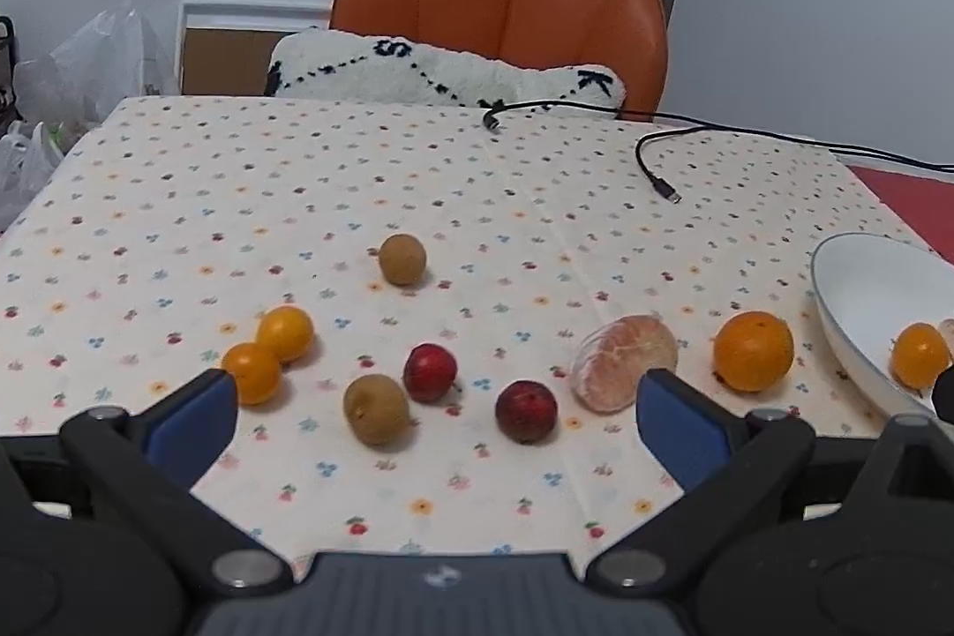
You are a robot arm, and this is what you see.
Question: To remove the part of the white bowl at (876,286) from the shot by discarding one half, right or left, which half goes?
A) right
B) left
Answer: A) right

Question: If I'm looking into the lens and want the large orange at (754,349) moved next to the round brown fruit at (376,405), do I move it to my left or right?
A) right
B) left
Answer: A) right

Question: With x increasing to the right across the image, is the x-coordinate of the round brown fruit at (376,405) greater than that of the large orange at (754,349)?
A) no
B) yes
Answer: A) no

